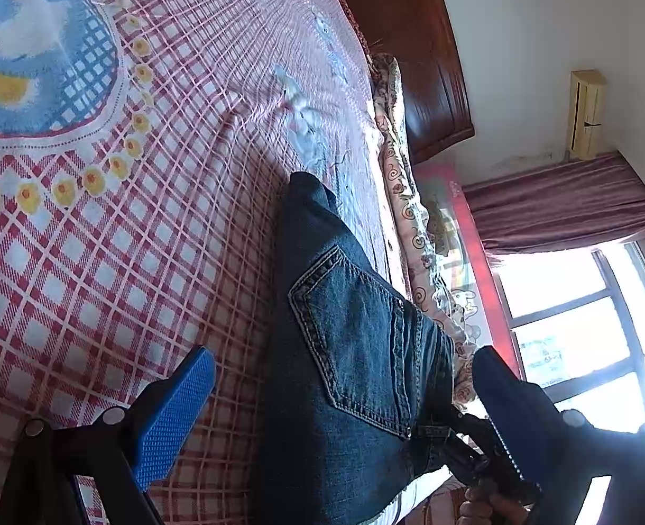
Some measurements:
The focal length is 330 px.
Where in the image do you see a dark wooden headboard, and how far from the camera (in cm)?
(410, 38), 156 centimeters
Is distance camera to the spot at (535, 20) smaller than 300 centimeters?
yes
Point to a patterned quilt.
(410, 202)
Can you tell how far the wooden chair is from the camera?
not in this picture
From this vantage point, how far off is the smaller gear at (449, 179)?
smaller gear not visible
